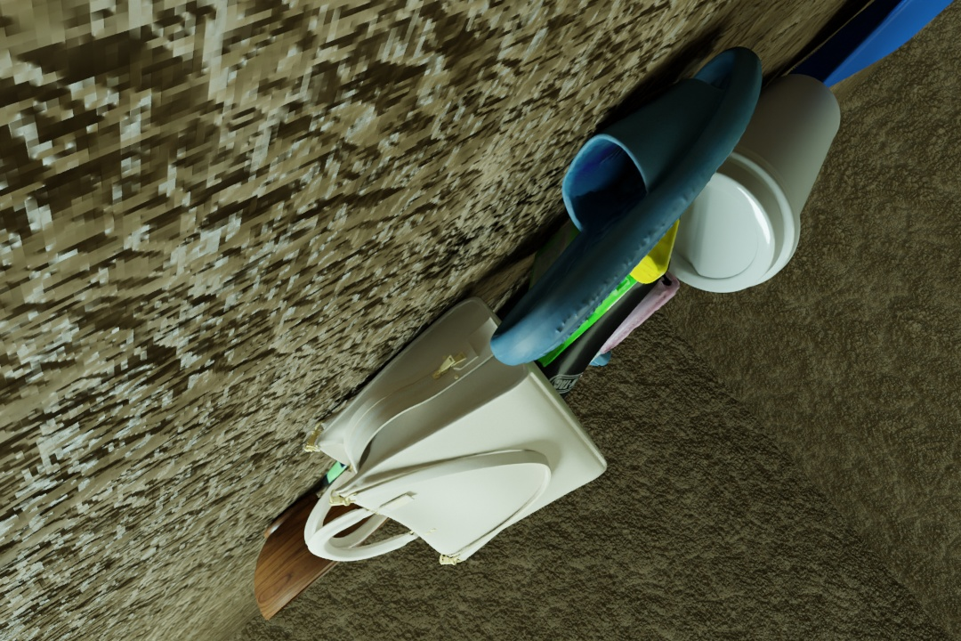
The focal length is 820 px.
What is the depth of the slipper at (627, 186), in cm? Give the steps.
Edges: (749, 50), (491, 352)
Physical span across the line of sight ≈ 21.0 cm
Apparent span = √((749 - 491)² + (352 - 50)²) = 397 px
Depth = focal length × physical span / apparent span = 820 × 21.0 / 397 = 43.4 cm
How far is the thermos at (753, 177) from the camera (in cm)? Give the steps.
Edges: (827, 86), (696, 288)
Physical span across the line of sight ≈ 20.9 cm
Apparent span = √((827 - 696)² + (288 - 86)²) = 241 px
Depth = focal length × physical span / apparent span = 820 × 20.9 / 241 = 71.1 cm
